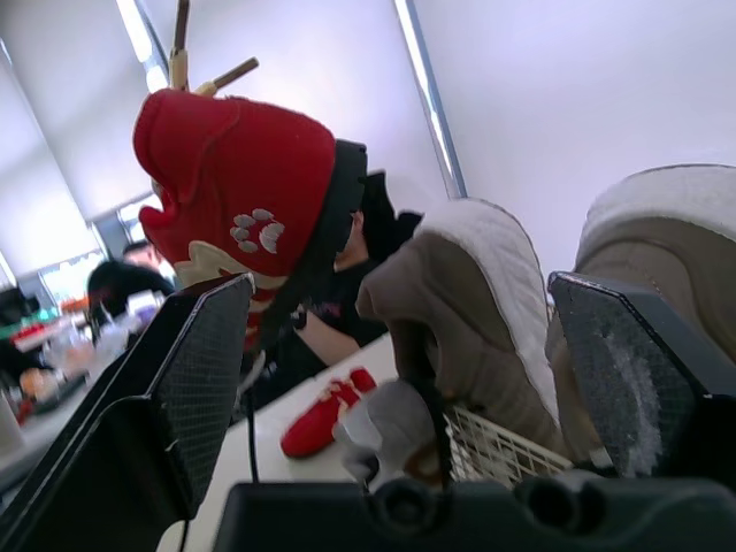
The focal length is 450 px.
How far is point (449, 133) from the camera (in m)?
1.176
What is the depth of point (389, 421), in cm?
28.4
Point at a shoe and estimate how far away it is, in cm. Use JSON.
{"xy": [307, 436], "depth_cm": 61.2}
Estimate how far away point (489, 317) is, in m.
0.294
